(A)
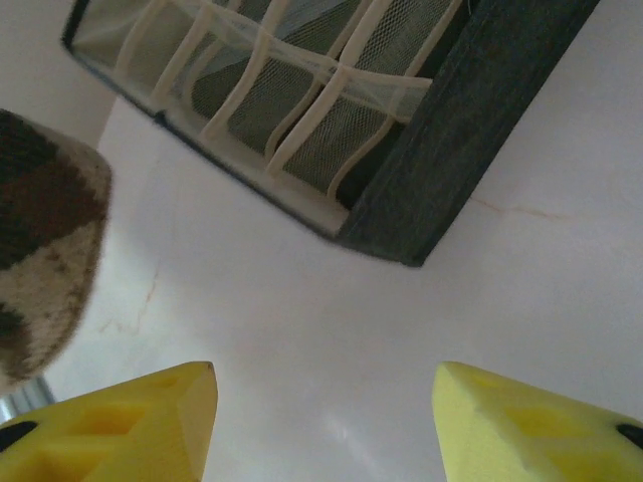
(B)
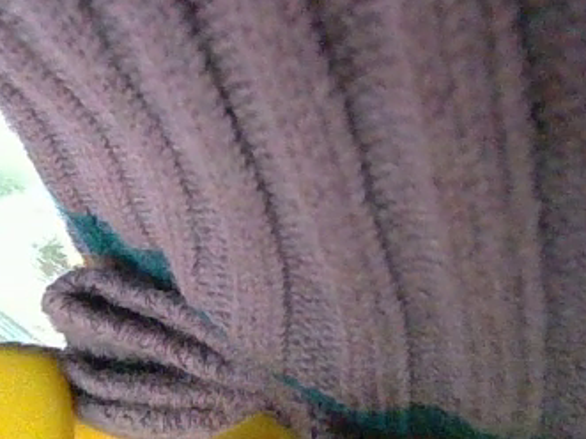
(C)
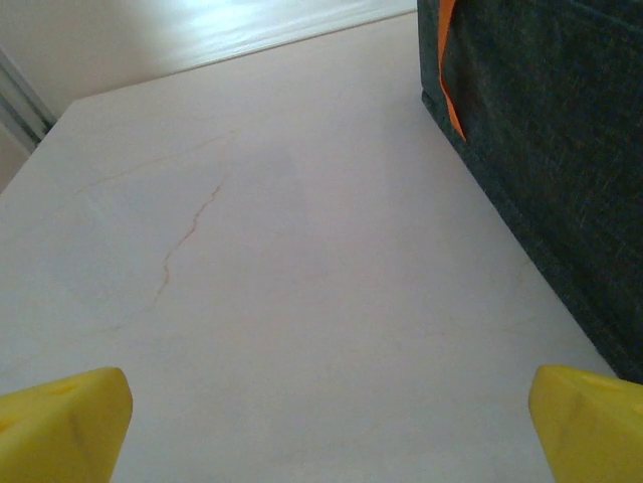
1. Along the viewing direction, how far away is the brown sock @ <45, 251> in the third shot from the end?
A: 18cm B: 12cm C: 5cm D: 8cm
D
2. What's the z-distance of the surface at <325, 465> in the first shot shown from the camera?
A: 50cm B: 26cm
B
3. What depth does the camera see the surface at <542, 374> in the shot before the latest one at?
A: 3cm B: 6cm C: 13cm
B
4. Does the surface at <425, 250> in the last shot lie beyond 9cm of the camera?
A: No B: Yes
B
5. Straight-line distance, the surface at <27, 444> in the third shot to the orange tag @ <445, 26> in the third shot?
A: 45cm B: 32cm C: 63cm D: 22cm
D
